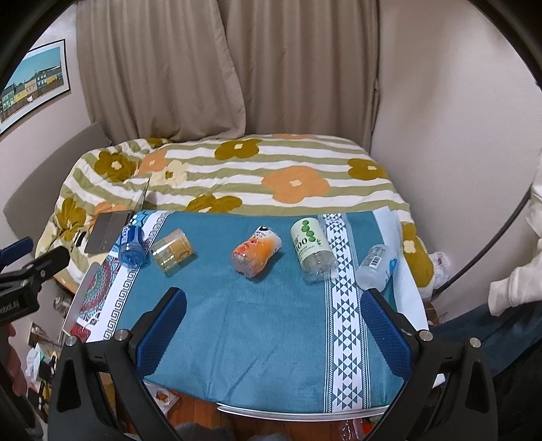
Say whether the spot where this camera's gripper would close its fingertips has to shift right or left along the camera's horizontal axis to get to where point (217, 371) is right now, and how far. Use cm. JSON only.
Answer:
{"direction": "left", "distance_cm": 8.2}

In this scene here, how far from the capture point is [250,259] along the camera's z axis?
337 mm

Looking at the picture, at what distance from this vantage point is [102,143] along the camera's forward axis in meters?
1.165

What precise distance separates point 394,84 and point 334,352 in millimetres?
1260

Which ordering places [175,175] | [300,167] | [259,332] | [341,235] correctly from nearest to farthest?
[259,332]
[341,235]
[300,167]
[175,175]

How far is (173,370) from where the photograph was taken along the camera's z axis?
250 millimetres

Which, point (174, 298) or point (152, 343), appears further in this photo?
point (174, 298)

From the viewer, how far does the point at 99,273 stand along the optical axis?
364mm

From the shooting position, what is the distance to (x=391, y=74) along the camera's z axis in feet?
2.519

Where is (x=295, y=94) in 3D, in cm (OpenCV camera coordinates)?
(15.8, -89.9, 115.0)

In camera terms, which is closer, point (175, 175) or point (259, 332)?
point (259, 332)

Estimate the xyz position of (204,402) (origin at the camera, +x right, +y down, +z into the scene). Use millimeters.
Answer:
(-98, 253, 217)

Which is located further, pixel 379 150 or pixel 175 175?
pixel 379 150

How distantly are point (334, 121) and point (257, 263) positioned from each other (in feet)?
4.310

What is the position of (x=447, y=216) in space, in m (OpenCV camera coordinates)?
(0.697, -0.058, 0.602)

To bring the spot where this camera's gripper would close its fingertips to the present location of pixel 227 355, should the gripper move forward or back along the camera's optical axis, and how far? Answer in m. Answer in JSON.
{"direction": "forward", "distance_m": 0.144}

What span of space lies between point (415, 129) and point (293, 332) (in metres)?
1.008

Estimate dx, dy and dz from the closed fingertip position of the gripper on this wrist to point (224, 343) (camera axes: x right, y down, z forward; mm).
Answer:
(-74, 141, 159)

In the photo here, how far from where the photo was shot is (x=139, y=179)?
1011 millimetres

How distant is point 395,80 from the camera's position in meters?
0.752

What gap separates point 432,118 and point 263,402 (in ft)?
3.490

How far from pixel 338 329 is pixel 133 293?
1.293ft

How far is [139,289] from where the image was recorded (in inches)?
13.97

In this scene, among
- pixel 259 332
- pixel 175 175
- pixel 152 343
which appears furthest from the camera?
pixel 175 175

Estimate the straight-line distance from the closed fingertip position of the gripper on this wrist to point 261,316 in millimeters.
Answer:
218

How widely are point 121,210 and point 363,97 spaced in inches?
62.79

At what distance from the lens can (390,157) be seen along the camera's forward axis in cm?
101.3
